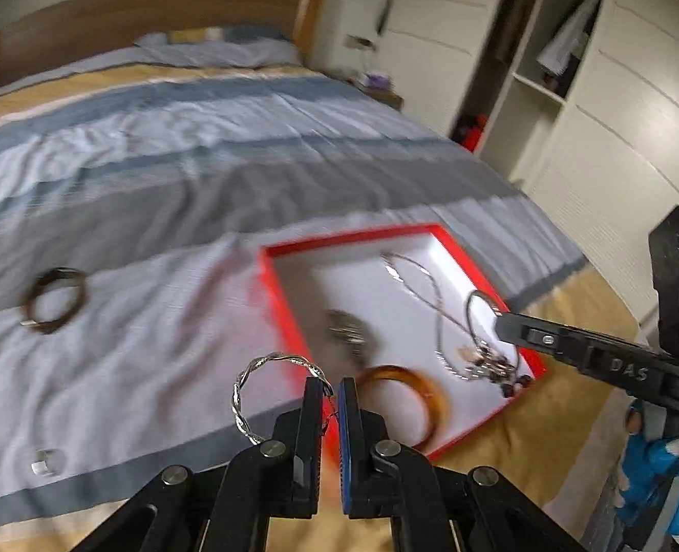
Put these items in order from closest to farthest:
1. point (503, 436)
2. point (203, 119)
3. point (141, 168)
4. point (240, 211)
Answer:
point (503, 436), point (240, 211), point (141, 168), point (203, 119)

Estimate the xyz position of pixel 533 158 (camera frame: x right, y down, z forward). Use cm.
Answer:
(116.1, -73.0, 154.1)

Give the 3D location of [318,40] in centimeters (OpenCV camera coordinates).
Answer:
(-11.1, -141.1, 148.8)

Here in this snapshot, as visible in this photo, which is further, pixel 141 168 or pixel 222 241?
pixel 141 168

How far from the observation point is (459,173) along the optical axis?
59.4 centimetres

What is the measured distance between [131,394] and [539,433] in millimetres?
355

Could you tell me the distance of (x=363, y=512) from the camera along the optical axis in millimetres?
61

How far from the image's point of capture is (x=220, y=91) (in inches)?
29.55

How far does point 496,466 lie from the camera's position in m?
0.201

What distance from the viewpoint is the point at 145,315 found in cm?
22.6

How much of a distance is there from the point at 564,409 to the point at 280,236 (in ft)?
1.205

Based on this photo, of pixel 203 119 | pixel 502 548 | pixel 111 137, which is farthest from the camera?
pixel 203 119

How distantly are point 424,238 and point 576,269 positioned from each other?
1.177ft

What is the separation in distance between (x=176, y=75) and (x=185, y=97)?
0.367 meters

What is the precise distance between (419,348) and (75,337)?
11.95 inches

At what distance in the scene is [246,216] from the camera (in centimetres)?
34.4

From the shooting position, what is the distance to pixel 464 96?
1.322 meters

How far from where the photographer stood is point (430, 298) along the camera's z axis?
32.1 centimetres

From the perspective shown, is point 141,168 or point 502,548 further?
point 141,168

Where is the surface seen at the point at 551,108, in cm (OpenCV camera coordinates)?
(121.3, -99.6, 132.1)

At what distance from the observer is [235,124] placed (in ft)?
1.815

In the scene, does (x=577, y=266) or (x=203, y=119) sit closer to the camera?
(x=577, y=266)

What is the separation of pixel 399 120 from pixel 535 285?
62.6 cm
